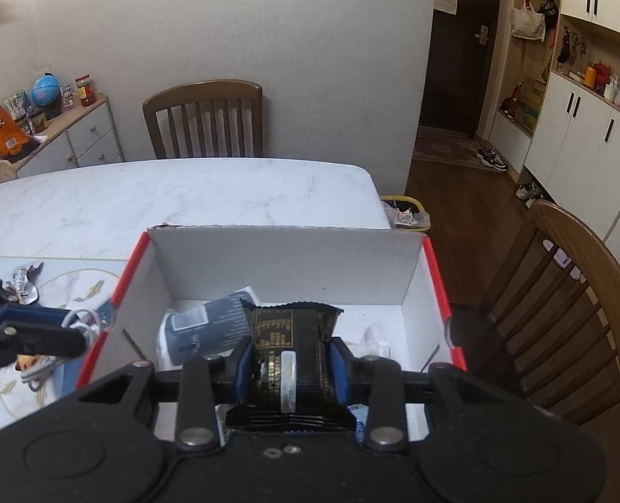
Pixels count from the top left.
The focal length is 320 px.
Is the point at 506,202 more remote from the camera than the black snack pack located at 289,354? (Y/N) Y
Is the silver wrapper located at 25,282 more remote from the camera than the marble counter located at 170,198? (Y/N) N
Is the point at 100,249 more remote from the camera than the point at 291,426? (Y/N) Y
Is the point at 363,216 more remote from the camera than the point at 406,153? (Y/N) N
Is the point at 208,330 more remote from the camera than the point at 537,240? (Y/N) N
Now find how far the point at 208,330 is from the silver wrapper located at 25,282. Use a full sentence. In the real scene, the silver wrapper located at 25,282 and the point at 208,330 are separated by 35.3 cm, point to point.
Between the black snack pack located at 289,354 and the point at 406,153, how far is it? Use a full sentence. The direct distance between the point at 406,153 and the black snack pack located at 289,354 works out to 129.9 cm.
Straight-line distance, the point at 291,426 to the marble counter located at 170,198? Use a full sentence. The point at 291,426 and the marble counter located at 170,198 sit about 49.8 cm from each other.
